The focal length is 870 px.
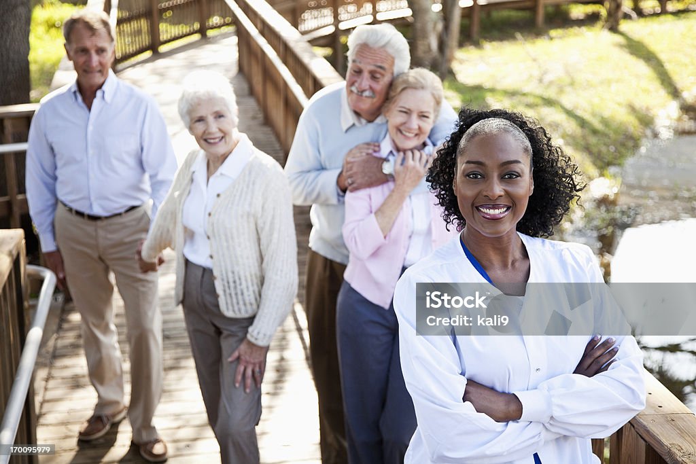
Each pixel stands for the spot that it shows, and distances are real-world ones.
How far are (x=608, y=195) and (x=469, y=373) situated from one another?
878cm

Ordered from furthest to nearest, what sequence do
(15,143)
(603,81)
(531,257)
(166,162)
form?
(603,81)
(15,143)
(166,162)
(531,257)

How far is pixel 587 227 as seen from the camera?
9.65 metres

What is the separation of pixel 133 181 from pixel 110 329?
2.35ft

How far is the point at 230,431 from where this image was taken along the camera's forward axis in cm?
294

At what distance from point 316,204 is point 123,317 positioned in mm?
2346

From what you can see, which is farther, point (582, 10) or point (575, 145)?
point (582, 10)

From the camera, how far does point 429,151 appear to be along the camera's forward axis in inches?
112

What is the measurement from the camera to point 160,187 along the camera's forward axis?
3732 millimetres

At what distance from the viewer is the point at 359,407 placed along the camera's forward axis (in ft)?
9.76

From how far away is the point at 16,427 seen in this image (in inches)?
98.6

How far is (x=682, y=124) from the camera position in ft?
42.5

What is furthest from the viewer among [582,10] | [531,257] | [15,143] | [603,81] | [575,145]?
[582,10]

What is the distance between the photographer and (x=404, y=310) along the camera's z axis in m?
1.98

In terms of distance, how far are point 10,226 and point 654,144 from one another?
29.9 feet

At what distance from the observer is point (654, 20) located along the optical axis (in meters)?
17.8

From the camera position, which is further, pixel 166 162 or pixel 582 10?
pixel 582 10

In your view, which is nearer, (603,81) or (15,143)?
(15,143)

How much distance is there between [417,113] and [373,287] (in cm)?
59

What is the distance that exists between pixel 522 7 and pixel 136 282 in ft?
50.8

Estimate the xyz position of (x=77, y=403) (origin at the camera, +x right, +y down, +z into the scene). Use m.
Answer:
(-1.31, 0.83, 4.21)

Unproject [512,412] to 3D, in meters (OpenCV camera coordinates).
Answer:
(0.36, 0.39, 1.88)

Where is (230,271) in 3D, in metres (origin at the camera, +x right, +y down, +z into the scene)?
(-0.40, 0.13, 2.94)
